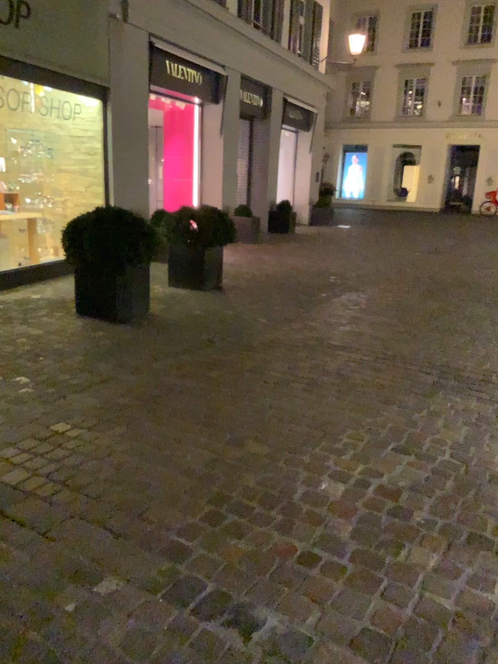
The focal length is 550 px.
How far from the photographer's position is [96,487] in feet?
8.00

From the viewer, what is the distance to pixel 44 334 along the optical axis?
178 inches

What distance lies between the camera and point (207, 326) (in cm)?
497

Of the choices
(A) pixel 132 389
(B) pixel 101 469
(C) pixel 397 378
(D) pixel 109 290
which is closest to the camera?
(B) pixel 101 469

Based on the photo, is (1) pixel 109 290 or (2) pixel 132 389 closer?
(2) pixel 132 389

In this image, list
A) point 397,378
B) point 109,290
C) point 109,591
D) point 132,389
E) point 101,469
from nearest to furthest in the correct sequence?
point 109,591, point 101,469, point 132,389, point 397,378, point 109,290

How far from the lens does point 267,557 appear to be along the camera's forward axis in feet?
6.64

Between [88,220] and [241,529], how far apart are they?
355cm

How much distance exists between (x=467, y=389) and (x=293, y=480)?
67.5 inches

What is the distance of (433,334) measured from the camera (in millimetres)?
4852

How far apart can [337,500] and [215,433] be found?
0.83m

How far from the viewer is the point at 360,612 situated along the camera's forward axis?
180 cm

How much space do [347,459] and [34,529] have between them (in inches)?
57.3

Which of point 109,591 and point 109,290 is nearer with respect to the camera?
point 109,591

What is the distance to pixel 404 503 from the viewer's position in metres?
2.39

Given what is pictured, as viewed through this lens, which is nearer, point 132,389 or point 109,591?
point 109,591

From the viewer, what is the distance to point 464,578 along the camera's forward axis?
1972 mm

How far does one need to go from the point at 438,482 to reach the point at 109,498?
4.87 feet

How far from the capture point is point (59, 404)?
3.30 meters

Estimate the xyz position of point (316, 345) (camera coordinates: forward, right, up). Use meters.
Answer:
(4.51, 0.56, -0.17)

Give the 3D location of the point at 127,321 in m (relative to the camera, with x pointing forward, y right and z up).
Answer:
(4.95, -1.08, 0.03)

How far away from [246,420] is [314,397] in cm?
56

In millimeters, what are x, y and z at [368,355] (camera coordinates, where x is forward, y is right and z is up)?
(4285, 931, -237)
